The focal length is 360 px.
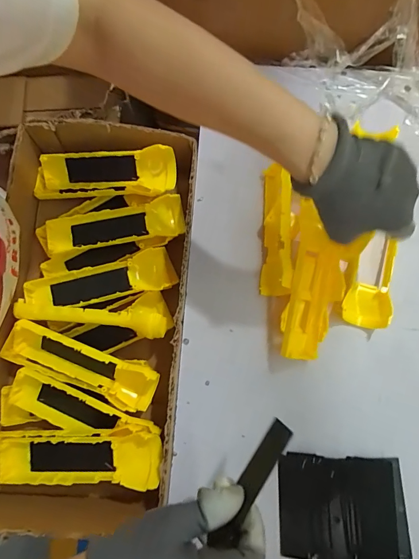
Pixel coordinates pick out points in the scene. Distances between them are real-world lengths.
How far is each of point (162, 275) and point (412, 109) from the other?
402mm

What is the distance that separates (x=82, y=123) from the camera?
42.3cm

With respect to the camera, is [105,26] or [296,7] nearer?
[105,26]

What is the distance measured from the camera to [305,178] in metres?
0.267

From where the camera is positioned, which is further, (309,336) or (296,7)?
(296,7)

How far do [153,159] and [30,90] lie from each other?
69.4 centimetres

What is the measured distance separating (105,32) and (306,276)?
29.1 cm

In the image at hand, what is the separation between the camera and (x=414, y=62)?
0.469 meters

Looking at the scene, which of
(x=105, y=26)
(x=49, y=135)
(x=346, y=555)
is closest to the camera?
(x=105, y=26)

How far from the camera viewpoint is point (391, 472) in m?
0.364

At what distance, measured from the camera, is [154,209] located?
44.5cm

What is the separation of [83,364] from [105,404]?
5.5cm

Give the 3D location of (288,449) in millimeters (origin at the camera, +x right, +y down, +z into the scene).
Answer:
(83, 179, 376)

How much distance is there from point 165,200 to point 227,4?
264 millimetres

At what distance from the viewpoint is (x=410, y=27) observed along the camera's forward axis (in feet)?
1.468

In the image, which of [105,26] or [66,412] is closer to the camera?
[105,26]

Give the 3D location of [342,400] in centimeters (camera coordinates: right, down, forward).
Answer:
(14.4, 13.1, 38.9)

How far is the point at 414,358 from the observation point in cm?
40.0

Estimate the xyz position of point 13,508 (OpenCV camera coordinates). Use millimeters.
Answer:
(-197, 231, 360)

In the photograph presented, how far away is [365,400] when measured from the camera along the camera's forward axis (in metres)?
0.387

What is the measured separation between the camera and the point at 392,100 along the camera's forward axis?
489 mm

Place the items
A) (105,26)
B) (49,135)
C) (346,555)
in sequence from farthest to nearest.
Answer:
(49,135) > (346,555) > (105,26)

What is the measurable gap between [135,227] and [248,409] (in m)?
0.254
